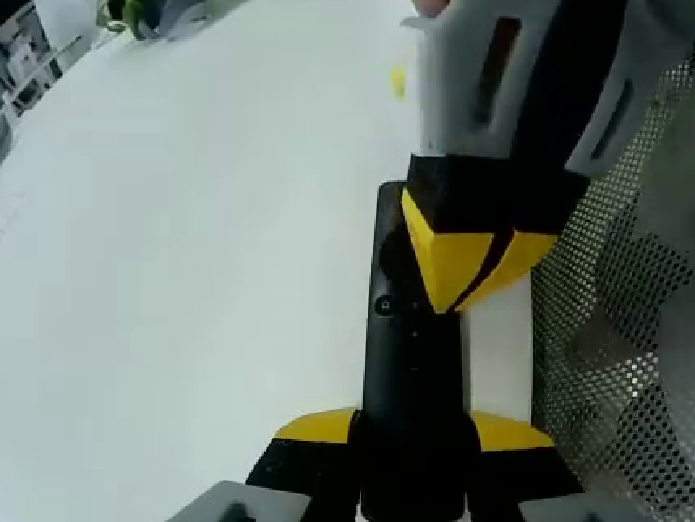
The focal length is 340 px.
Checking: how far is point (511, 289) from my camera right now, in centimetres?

About 14.3cm

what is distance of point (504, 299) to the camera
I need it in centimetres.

About 14.1cm

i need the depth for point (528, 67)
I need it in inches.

About 2.3in

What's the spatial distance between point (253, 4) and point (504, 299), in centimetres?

About 60.9cm

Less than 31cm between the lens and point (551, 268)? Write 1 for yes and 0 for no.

1

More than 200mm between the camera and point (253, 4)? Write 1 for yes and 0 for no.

1

